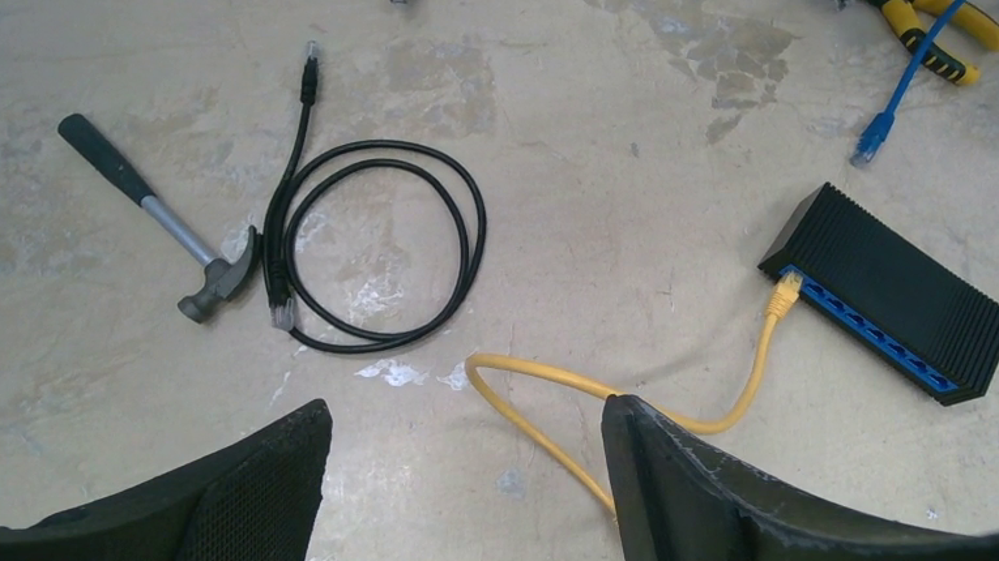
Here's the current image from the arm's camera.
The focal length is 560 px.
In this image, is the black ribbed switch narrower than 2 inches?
no
